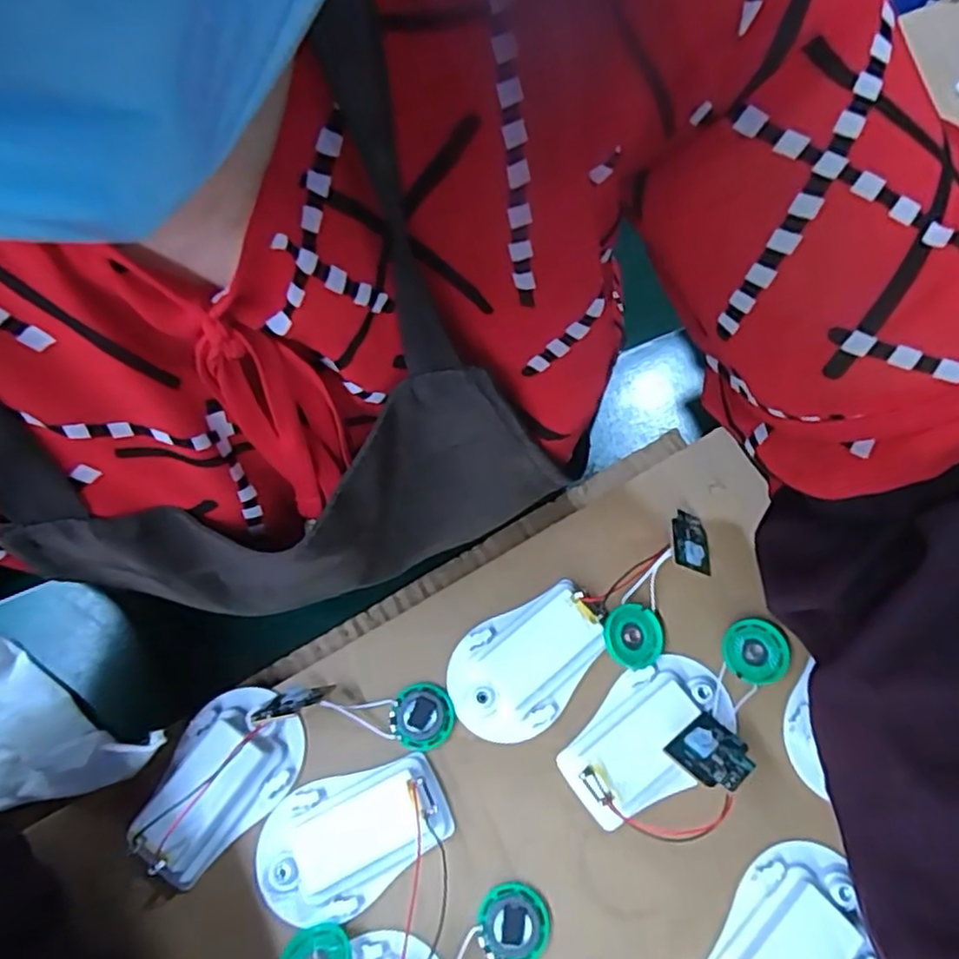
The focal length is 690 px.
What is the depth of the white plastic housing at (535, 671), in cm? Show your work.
Opposite edges: (456, 717), (598, 622)
Real size ~ 7.8 cm
Size in pixels = sqrt((598 - 456)**2 + (717 - 622)**2) = 171 px
Distance = focal length * real size / size in pixels = 690 * 7.8 / 171 = 31.5 cm
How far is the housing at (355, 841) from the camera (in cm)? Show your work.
Opposite edges: (257, 884), (450, 806)
Real size ~ 8.6 cm
Size in pixels = sqrt((450 - 257)**2 + (884 - 806)**2) = 208 px
Distance = focal length * real size / size in pixels = 690 * 8.6 / 208 = 28.5 cm
